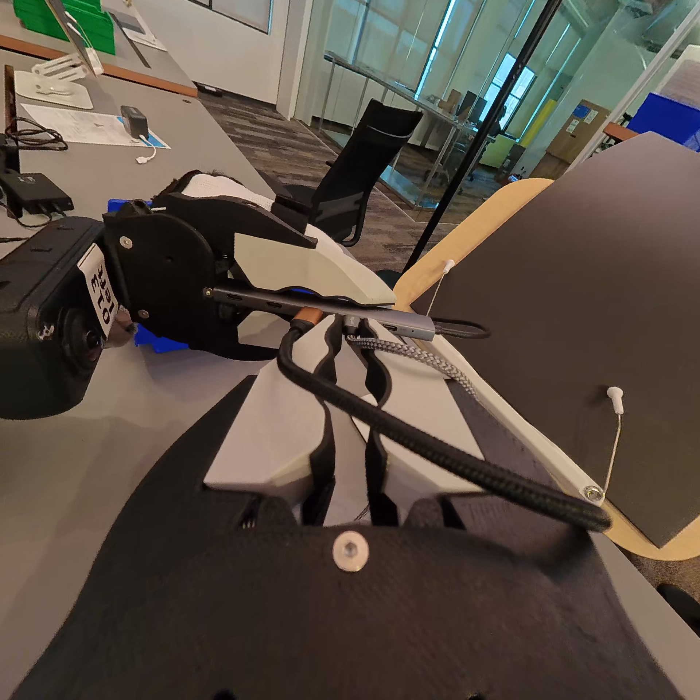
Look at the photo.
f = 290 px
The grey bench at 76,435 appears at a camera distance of 30 centimeters.
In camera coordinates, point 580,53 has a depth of 400 centimeters.
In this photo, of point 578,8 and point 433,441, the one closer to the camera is point 433,441.
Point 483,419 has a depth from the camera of 8 centimeters.
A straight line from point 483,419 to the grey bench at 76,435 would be 39 centimeters long.
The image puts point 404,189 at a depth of 372 centimeters.
